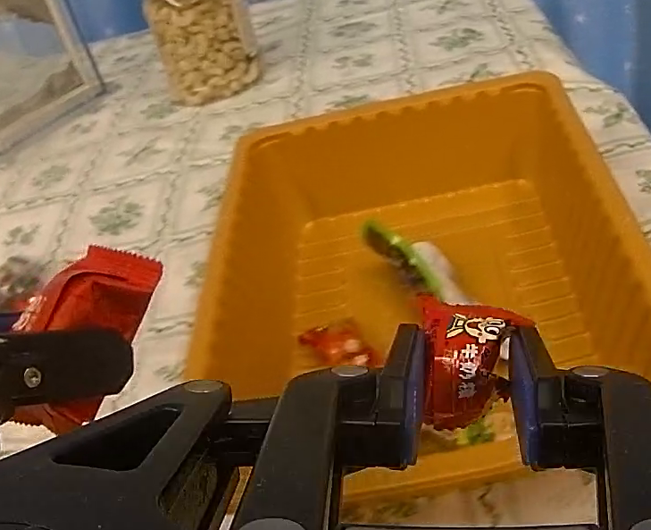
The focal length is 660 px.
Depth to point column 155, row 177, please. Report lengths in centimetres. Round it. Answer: around 56 cm
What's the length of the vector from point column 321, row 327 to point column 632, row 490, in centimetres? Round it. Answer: around 30 cm
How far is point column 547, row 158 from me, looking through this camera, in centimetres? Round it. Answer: around 39 cm
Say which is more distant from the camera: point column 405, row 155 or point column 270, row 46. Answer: point column 270, row 46
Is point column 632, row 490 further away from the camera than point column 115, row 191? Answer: no
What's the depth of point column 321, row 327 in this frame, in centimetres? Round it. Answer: around 36 cm
